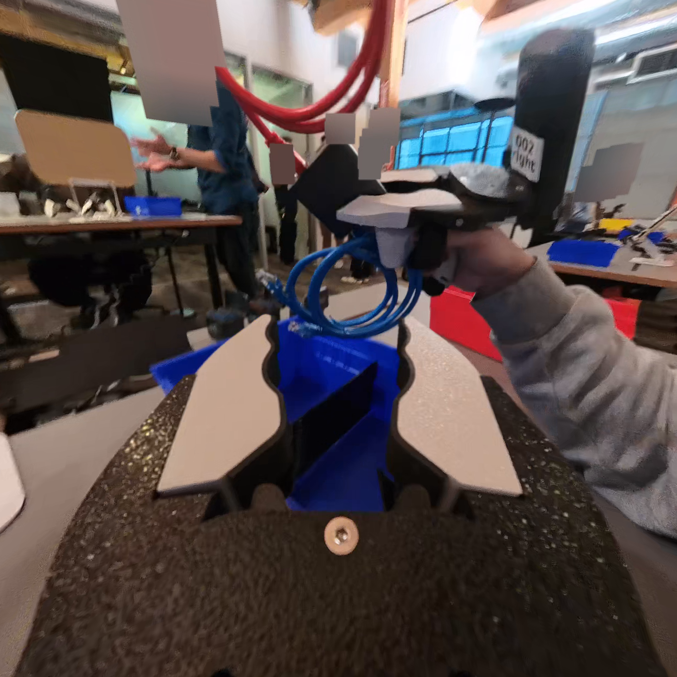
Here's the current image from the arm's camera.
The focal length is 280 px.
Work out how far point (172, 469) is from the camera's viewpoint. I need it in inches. Approximately 2.5 inches.
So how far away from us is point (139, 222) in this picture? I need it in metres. Approximately 1.330 metres.
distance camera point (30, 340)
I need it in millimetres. It's about 1500 millimetres away.
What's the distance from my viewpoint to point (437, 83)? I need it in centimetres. 401.0 centimetres.
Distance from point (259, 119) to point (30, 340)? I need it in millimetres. Just about 2064 millimetres.
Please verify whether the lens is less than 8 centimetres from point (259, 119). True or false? false
